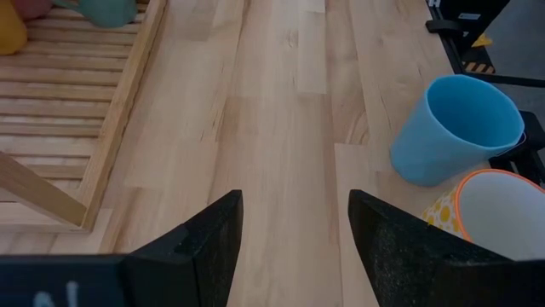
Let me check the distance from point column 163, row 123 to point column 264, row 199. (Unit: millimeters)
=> roughly 158 mm
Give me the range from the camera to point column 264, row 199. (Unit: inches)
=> roughly 11.7 in
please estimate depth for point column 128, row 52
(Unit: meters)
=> roughly 0.384 m
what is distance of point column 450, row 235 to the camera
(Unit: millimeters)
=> roughly 69 mm
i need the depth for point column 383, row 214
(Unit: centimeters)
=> roughly 8.1 cm
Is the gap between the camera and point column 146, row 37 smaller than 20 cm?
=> no
